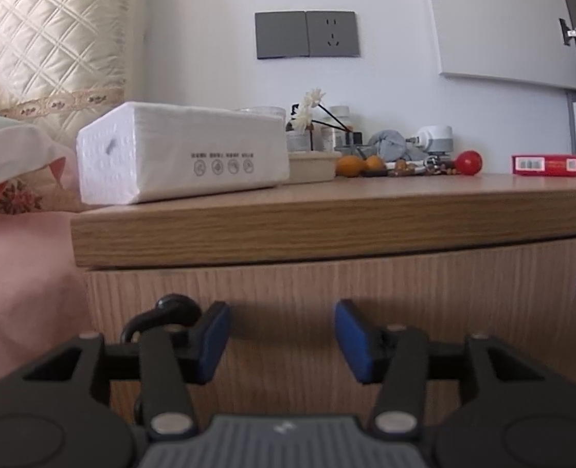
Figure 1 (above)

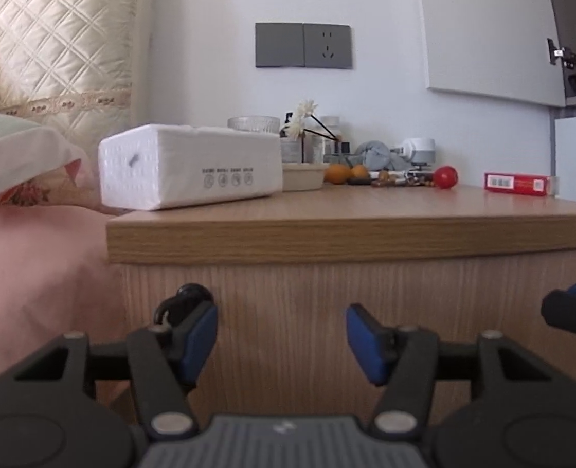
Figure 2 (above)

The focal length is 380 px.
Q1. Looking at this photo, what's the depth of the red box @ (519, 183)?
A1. 36.4cm

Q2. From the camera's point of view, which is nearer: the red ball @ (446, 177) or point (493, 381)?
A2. Point (493, 381)

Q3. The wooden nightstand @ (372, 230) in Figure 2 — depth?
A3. 20.4cm

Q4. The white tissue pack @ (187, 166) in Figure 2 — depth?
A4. 24.7cm

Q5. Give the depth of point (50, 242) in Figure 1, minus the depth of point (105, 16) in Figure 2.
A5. -16.5cm

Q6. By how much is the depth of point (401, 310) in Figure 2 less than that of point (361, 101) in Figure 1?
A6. 36.3cm

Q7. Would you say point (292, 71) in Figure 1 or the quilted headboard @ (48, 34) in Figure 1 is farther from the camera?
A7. Point (292, 71) in Figure 1

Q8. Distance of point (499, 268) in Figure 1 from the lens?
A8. 16.7cm

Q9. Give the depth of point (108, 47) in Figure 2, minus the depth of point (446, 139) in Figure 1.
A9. -7.0cm

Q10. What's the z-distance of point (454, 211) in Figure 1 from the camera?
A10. 15.6cm

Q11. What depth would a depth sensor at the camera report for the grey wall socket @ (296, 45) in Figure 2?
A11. 60.2cm

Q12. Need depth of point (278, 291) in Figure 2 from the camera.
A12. 21.7cm

